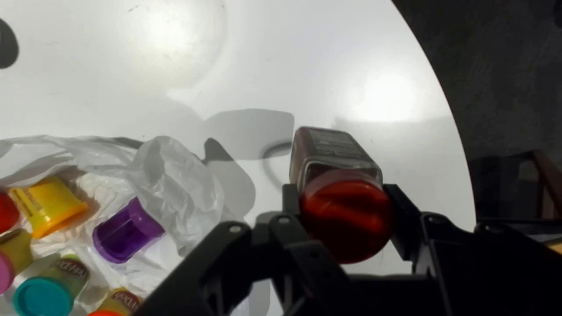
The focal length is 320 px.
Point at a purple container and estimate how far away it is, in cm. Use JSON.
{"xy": [124, 234], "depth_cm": 30.7}
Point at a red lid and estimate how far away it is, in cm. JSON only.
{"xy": [346, 206], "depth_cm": 14.2}
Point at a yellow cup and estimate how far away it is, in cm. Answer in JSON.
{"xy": [47, 203], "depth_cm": 29.5}
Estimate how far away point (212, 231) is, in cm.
11.7
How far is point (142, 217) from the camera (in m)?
0.299
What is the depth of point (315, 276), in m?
0.087
